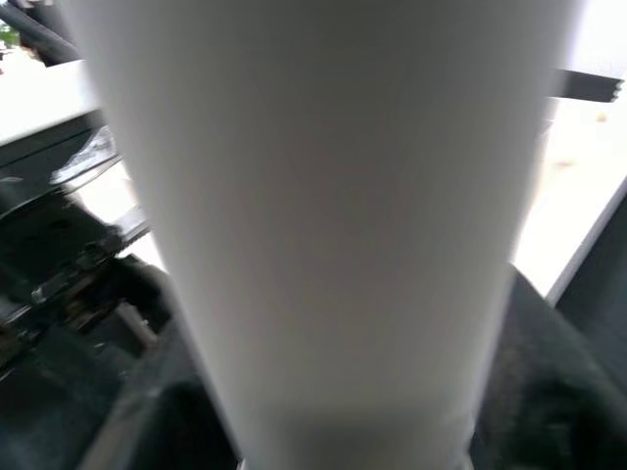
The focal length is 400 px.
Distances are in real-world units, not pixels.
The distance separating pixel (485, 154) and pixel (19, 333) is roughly 0.15m.
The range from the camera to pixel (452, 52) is 0.04m.
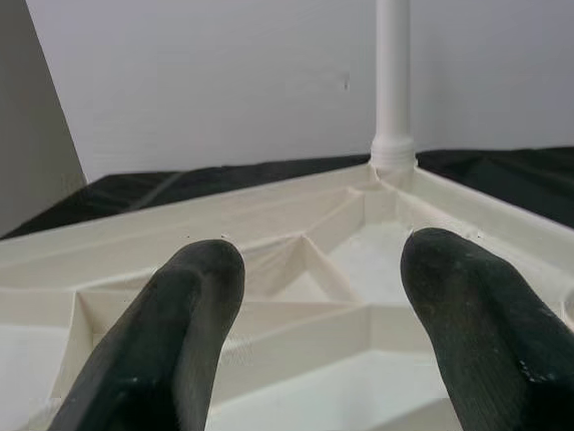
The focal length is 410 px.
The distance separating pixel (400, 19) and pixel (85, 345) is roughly 0.39m.
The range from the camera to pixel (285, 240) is 0.30m.
